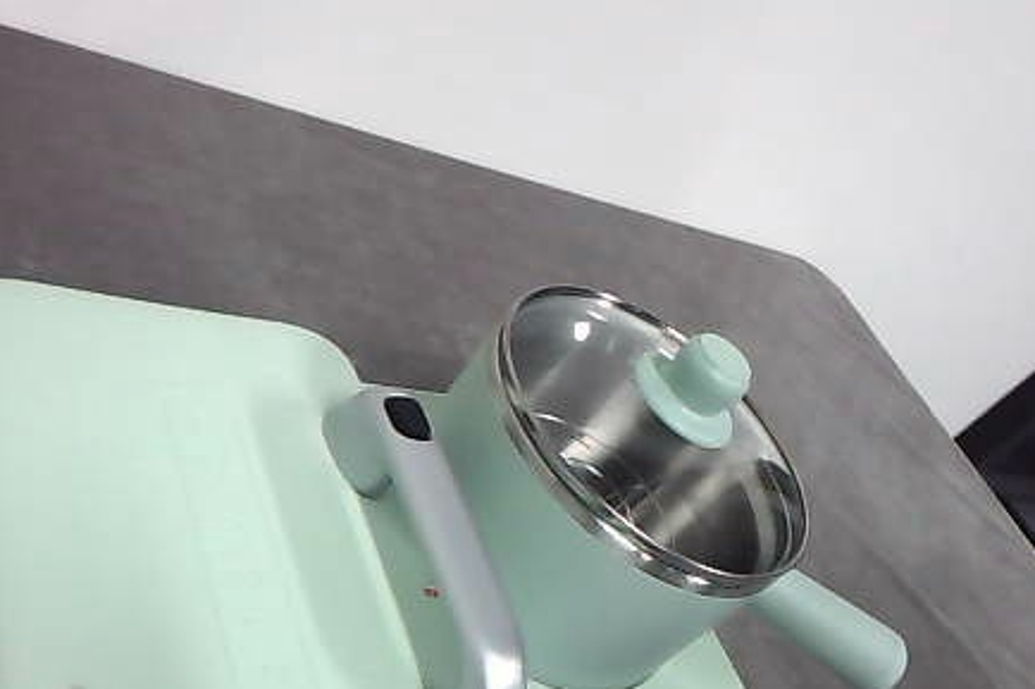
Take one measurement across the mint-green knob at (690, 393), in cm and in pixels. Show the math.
True size ~ 4.2 cm
Edge pixels: (664, 420), (736, 348)
Size in the image = sqrt((736 - 664)**2 + (420 - 348)**2) = 102 px
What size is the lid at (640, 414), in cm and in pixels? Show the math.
True size ~ 15.3 cm
Edge pixels: (541, 291), (771, 577)
Size in the image = sqrt((771 - 541)**2 + (577 - 291)**2) = 367 px
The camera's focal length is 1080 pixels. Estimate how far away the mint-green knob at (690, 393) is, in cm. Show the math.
Distance = focal length * true size / size in the image = 1080 * 4.2 / 102 = 44.5 cm
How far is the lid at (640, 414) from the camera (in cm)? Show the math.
Distance = focal length * true size / size in the image = 1080 * 15.3 / 367 = 45.0 cm
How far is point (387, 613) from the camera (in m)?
0.38
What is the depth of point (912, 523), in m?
0.86
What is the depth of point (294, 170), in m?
0.70
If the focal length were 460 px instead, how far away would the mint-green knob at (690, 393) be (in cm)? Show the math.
Distance = focal length * true size / size in the image = 460 * 4.2 / 102 = 18.9 cm
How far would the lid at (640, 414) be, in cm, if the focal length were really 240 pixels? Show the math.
Distance = focal length * true size / size in the image = 240 * 15.3 / 367 = 10.0 cm
